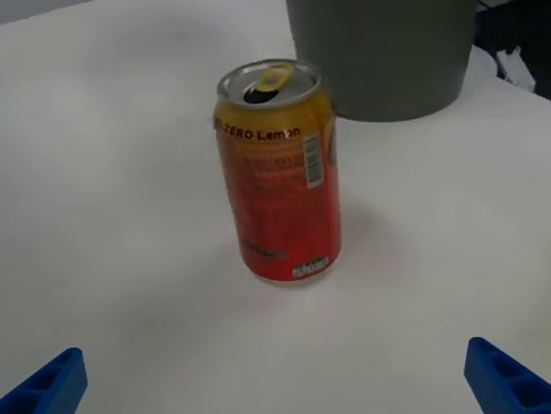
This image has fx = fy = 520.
The estimated length of the can is 12.7 cm.
The can is approximately 6.0 cm in width.
The distance between the lens and the can is 26.5 cm.
